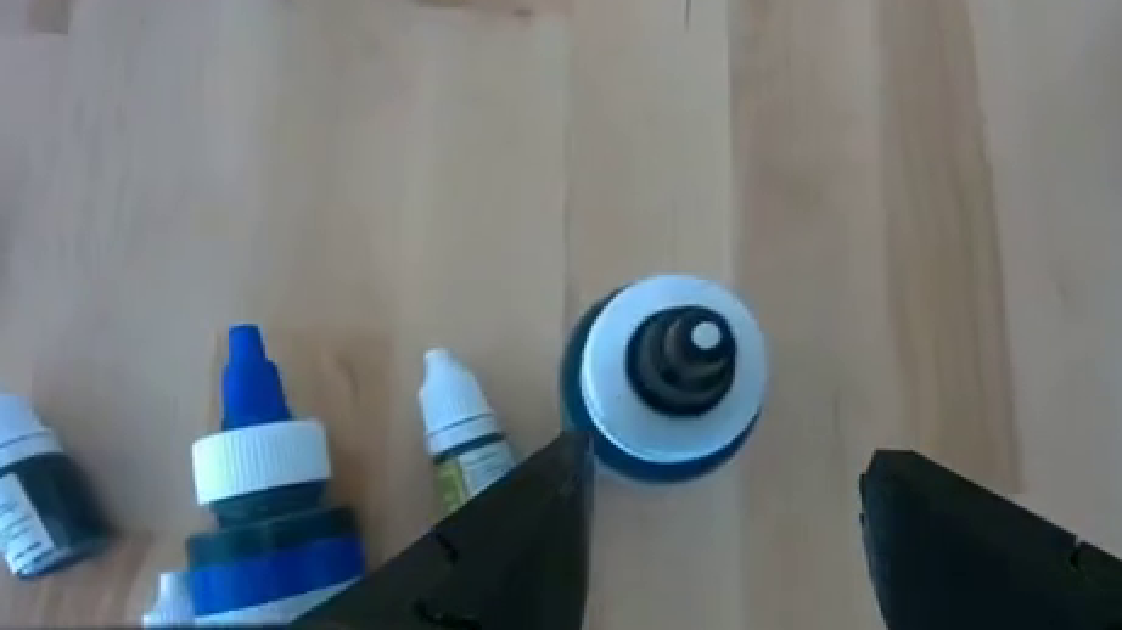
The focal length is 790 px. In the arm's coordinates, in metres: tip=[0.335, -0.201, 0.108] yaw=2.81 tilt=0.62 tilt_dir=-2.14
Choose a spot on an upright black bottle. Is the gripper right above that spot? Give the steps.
Upright black bottle: at (668, 373)
Where the gripper would land: (642, 502)
Gap right in the picture ≈ -0.010 m (measured parallel to the ground, though from here the point appears right of the landing spot)
Gap up in the picture ≈ 0.014 m
Picture right, in the arm's axes = (cos(yaw), sin(yaw)) = (cos(2.81), sin(2.81)) = (-0.946, 0.326)
Picture up, in the arm's axes = (-sin(yaw), cos(yaw)) = (-0.326, -0.946)
Move = gap right * picture right + gap up * picture up = -0.010 * (-0.946, 0.326) + 0.014 * (-0.326, -0.946) = (0.005, -0.017) m
New position = tip + move = (0.335, -0.201) + (0.005, -0.017) = (0.340, -0.218) m
Length of the move = sqrt(0.005^2 + (-0.017)^2) = 0.018 m
Lined up (within 0.02 m)? 0.018 < 0.02, so yes
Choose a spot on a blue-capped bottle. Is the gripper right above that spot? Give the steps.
Blue-capped bottle: at (256, 475)
Where the gripper would land: (642, 502)
Gap right in the picture ≈ -0.086 m
Gap up in the picture ≈ 0.003 m
Picture right, in the arm's axes = (cos(yaw), sin(yaw)) = (cos(2.81), sin(2.81)) = (-0.946, 0.326)
Picture up, in the arm's axes = (-sin(yaw), cos(yaw)) = (-0.326, -0.946)
Move = gap right * picture right + gap up * picture up = -0.086 * (-0.946, 0.326) + 0.003 * (-0.326, -0.946) = (0.080, -0.031) m
New position = tip + move = (0.335, -0.201) + (0.080, -0.031) = (0.415, -0.232) m
Length of the move = sqrt(0.080^2 + (-0.031)^2) = 0.086 m
Lined up (within 0.02 m)? 0.086 >= 0.02, so no
